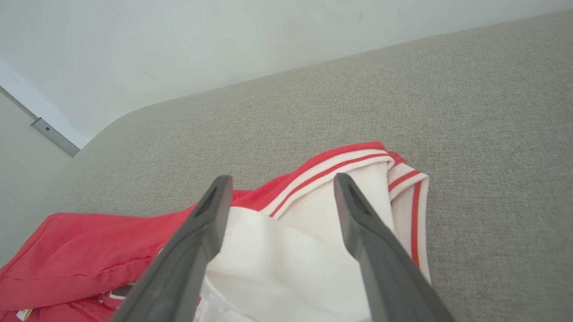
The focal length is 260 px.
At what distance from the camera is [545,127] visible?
152 millimetres

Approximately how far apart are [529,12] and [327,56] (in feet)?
1.024

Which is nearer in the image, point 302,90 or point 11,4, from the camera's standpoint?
point 302,90

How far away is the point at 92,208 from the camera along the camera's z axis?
0.266 m

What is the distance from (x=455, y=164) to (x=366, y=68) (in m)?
0.151

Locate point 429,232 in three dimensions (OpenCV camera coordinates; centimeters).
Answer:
(8.0, 4.0, 14.2)

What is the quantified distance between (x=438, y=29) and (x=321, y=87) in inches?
11.09

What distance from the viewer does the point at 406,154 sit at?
177mm

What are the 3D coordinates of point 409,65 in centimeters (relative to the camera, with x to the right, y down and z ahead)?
(12.1, -9.3, 24.6)

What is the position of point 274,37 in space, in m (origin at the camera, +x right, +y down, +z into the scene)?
(-0.023, -0.242, 0.498)

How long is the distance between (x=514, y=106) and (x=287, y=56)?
16.75 inches

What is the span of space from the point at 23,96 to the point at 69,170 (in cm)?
77.2

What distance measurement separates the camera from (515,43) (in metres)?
0.215

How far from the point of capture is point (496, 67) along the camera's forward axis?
0.200m

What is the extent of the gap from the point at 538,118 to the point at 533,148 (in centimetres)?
2.7

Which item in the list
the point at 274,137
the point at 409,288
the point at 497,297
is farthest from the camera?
the point at 274,137

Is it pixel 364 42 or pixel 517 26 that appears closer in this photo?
pixel 517 26

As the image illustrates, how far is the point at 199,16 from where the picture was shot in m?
0.507

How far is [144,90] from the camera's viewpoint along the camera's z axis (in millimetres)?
734

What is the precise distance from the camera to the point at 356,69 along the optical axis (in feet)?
0.899

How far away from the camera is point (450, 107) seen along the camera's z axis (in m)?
0.189

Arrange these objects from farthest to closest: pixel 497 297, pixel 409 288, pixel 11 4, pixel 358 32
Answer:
pixel 11 4 → pixel 358 32 → pixel 497 297 → pixel 409 288
